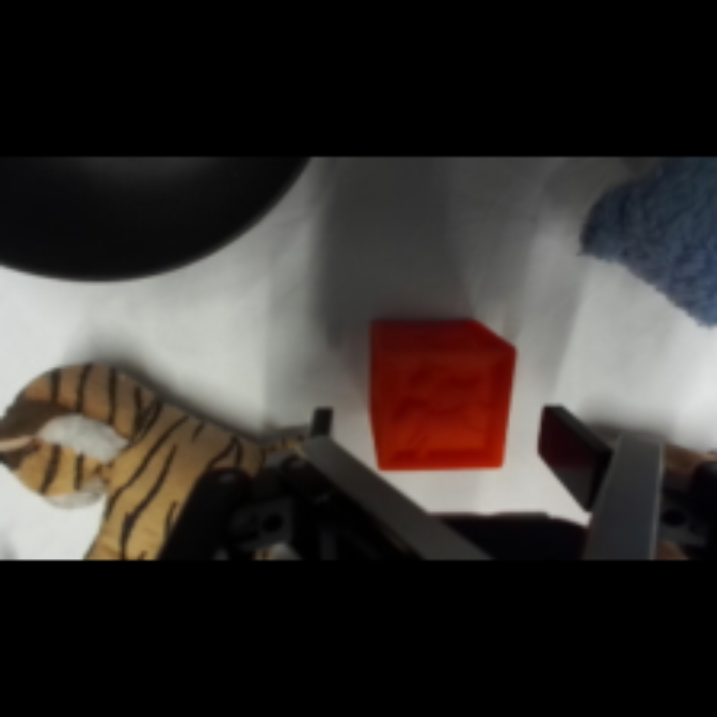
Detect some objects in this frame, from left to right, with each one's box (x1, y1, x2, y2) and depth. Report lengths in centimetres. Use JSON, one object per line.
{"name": "black bowl", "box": [0, 157, 307, 282], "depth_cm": 15.6}
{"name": "tiger plush toy", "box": [0, 365, 298, 560], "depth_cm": 16.0}
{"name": "red block", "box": [371, 320, 515, 471], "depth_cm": 16.3}
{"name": "blue cloth", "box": [583, 157, 717, 326], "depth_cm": 12.3}

